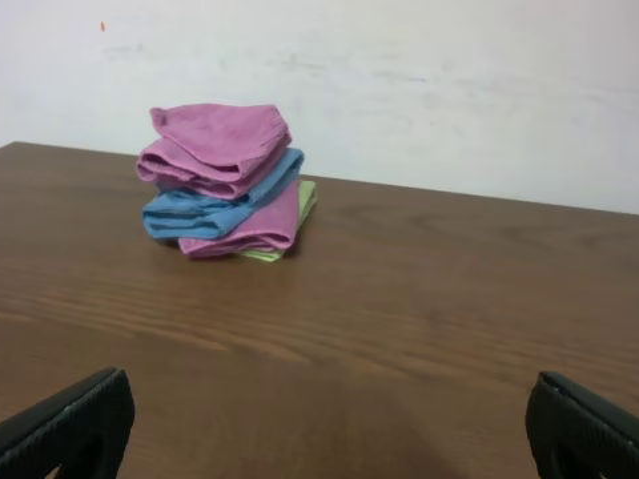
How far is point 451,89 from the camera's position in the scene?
22.73 inches

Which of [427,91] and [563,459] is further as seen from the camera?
[427,91]

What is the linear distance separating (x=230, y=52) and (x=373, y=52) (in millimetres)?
199

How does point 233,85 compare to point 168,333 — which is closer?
point 168,333

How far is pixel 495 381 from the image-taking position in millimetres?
318

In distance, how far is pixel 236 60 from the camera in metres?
0.61

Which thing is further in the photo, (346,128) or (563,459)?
(346,128)

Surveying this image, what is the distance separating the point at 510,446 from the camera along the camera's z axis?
10.72 inches

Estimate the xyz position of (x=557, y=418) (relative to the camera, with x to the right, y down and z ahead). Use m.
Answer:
(0.046, 0.035, 0.082)

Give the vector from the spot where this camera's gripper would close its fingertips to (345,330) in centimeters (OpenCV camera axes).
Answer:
(2.1, 4.1, 25.9)

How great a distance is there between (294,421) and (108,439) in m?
0.21

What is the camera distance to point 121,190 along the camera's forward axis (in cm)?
55.1

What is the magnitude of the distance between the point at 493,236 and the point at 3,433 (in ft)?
1.67

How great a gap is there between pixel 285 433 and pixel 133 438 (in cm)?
9.2

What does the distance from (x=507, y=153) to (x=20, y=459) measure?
0.64 metres

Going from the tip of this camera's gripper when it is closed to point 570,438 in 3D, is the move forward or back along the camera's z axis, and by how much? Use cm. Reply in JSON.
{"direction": "back", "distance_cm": 1.7}

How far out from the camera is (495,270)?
0.44 meters

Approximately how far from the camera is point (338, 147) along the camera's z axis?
639 mm

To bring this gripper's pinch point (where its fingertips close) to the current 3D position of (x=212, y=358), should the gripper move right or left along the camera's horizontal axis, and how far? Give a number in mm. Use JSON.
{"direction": "left", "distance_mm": 80}

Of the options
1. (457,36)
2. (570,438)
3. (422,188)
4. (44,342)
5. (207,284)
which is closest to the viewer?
(570,438)

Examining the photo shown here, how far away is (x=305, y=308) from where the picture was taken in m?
0.38

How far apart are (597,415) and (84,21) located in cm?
75.5

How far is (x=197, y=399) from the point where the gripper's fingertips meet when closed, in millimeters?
224

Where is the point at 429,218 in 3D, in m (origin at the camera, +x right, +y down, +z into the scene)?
(0.137, -0.026, 0.536)

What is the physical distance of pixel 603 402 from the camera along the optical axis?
0.08 meters

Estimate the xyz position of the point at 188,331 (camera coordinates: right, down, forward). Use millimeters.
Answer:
(-104, 73, 344)

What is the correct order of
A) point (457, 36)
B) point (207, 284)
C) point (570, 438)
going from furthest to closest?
point (457, 36) → point (207, 284) → point (570, 438)
